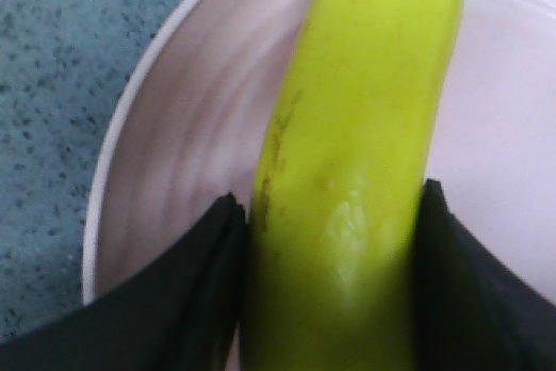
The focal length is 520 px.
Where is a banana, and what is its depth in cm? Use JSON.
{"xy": [325, 329], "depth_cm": 10.3}
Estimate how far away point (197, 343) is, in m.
0.08
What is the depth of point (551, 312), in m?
0.08
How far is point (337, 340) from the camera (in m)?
0.10
